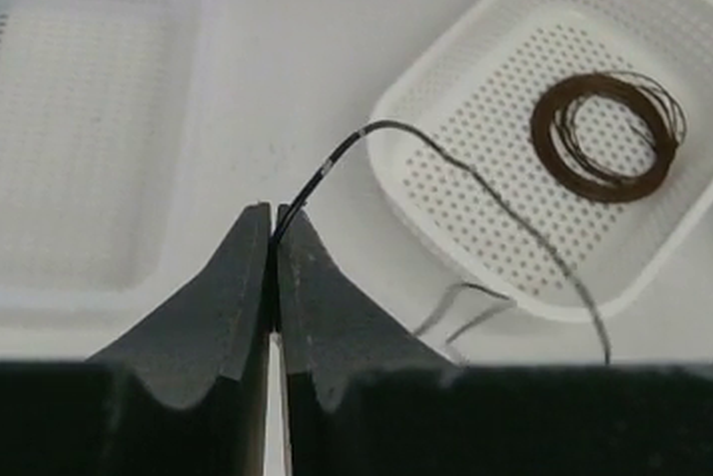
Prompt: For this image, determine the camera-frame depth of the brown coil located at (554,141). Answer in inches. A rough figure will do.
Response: about 28 inches

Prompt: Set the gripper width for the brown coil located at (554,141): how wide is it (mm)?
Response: about 140 millimeters

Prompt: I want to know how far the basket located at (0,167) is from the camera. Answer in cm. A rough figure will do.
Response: about 68 centimeters

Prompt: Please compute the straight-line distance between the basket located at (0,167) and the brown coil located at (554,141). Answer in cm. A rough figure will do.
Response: about 49 centimeters

